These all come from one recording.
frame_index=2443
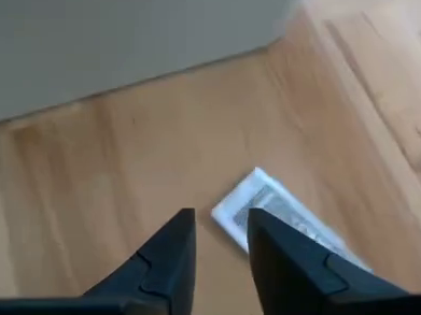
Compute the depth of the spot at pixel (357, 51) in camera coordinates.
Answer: 18.5 centimetres
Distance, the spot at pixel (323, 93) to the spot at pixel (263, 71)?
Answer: 3.1 centimetres
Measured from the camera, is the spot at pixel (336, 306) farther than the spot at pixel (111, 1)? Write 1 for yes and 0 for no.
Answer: 0
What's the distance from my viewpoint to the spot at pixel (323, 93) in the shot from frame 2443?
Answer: 17.4 centimetres
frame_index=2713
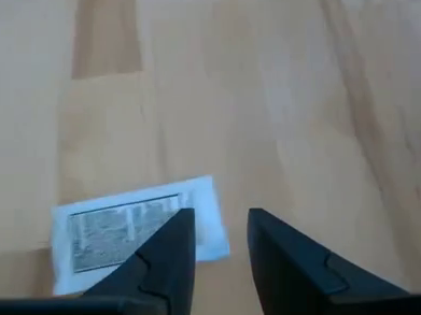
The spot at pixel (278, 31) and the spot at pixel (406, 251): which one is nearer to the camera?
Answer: The spot at pixel (406, 251)
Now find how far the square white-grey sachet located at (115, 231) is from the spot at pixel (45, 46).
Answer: 9.0 centimetres
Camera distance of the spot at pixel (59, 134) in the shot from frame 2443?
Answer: 15.6 centimetres
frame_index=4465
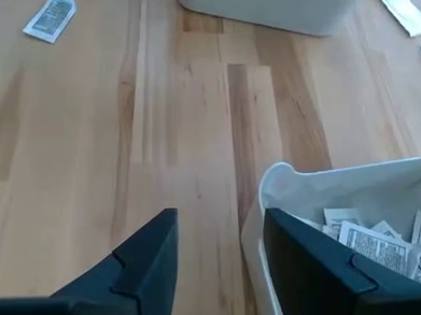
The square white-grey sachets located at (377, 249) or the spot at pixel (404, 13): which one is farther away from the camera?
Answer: The spot at pixel (404, 13)
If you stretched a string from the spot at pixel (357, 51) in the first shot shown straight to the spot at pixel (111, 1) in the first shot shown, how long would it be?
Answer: 13.1 centimetres
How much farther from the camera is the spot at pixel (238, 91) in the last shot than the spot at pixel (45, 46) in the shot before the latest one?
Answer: 18.3 centimetres
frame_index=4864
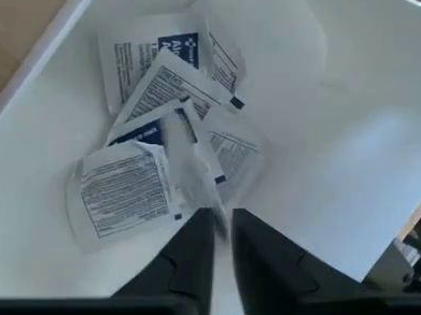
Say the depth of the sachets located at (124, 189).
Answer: 15.6 centimetres
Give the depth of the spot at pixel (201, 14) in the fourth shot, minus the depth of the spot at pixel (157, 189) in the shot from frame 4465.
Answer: -12.4 centimetres
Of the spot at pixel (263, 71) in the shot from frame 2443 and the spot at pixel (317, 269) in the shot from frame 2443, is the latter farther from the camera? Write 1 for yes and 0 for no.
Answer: 0
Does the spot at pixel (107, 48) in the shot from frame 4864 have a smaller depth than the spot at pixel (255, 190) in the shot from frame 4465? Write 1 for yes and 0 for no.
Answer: 1
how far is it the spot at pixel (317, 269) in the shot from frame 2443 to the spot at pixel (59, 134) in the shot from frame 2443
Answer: 13.0 centimetres
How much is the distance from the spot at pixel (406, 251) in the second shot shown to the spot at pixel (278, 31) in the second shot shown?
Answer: 10.3 centimetres
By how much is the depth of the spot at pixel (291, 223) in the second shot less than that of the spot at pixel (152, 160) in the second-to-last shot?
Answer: 15.7 centimetres
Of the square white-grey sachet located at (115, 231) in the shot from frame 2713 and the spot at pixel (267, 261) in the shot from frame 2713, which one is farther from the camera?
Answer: The square white-grey sachet located at (115, 231) in the shot from frame 2713
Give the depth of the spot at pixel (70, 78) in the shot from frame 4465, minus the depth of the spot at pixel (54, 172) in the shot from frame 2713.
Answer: 17.9 centimetres
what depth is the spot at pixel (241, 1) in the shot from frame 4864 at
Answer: 16.2 centimetres
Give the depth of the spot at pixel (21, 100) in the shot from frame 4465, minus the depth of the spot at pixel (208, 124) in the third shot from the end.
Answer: 15.2 centimetres
